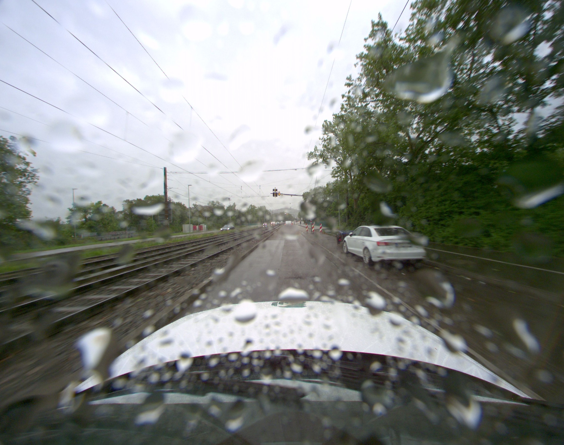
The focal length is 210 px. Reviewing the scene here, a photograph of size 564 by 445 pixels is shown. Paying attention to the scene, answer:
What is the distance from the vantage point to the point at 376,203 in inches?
791

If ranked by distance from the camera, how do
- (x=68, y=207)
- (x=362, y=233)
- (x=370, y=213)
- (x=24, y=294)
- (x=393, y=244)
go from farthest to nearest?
1. (x=68, y=207)
2. (x=370, y=213)
3. (x=362, y=233)
4. (x=393, y=244)
5. (x=24, y=294)

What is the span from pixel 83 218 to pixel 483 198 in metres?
56.1

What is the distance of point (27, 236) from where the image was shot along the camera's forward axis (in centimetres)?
2585

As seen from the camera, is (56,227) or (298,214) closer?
(298,214)

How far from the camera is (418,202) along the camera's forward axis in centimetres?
1357

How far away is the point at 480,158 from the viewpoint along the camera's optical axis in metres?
11.8

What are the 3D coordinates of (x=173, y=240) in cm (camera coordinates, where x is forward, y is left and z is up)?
(1804, 960, -159)

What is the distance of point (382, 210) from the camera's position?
19009 millimetres

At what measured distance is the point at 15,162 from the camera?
22518mm

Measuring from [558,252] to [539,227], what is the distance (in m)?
1.17

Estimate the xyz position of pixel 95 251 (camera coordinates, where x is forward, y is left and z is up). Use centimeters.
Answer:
(1070, 964, -150)

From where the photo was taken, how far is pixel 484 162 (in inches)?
553

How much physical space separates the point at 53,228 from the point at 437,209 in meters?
44.8

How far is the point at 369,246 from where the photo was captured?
23.6 ft

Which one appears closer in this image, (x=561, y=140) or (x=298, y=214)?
(x=561, y=140)

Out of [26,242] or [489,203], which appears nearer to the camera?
[489,203]

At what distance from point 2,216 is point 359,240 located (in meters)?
34.0

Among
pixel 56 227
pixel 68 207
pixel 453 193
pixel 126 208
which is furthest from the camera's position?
pixel 126 208

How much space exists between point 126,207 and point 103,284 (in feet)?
193

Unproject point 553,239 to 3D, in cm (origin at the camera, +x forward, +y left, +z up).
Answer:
(693, -879, -58)

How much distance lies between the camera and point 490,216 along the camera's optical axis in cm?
922

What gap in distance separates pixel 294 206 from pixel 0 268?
2686 cm
